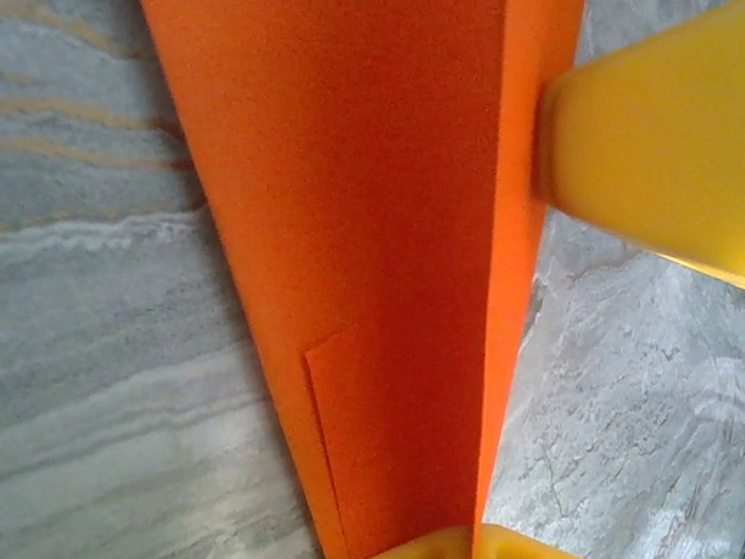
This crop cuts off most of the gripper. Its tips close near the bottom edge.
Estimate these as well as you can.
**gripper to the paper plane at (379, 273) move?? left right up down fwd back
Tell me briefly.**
Approximately 11 millimetres left, 50 millimetres up and 3 millimetres back.

